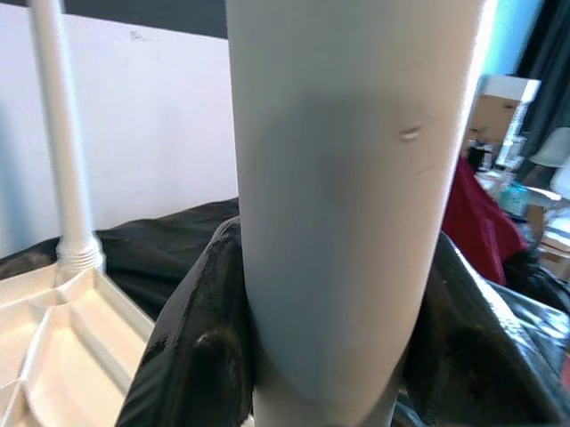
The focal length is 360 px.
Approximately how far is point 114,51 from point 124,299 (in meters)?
0.39

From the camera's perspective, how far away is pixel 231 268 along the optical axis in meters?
0.07

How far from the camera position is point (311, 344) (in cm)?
5.9

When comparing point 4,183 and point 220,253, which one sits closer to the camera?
point 220,253

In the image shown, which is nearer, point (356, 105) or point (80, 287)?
point (356, 105)

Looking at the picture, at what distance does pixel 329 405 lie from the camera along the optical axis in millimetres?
64

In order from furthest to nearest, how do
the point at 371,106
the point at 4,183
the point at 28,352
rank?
the point at 4,183
the point at 28,352
the point at 371,106

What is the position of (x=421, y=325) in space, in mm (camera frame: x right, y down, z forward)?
(23, 19, 62)

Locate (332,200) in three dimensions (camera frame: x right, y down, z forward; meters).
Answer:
(0.006, -0.002, 0.053)

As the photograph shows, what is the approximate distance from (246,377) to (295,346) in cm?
1.0

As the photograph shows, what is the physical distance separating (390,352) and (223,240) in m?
0.04

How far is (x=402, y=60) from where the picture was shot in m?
0.05

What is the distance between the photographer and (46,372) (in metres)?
0.36

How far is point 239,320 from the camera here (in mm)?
61

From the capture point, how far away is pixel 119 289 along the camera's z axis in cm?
49.7

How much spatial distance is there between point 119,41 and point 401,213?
2.156 feet

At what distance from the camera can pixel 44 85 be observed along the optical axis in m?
0.38

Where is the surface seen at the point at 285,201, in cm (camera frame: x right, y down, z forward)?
(0.0, -0.2, 5.5)

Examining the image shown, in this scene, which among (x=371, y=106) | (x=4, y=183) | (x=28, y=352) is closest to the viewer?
(x=371, y=106)

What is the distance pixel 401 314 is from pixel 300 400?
25 millimetres

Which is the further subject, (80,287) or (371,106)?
(80,287)

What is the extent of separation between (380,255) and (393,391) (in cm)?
3.1

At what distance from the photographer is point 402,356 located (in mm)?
64
